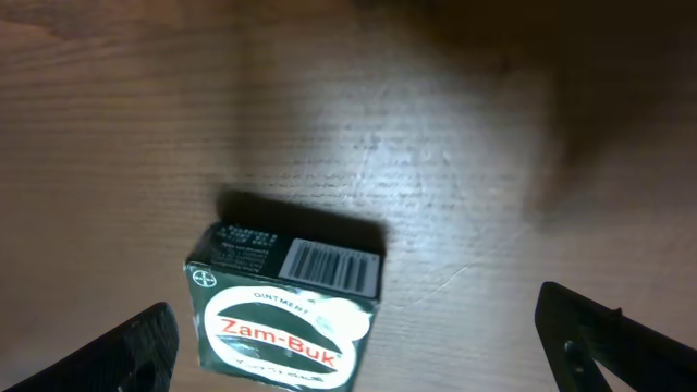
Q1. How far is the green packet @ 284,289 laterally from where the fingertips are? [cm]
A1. 1.9 centimetres left

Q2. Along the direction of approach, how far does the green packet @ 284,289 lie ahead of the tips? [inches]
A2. 0.6 inches

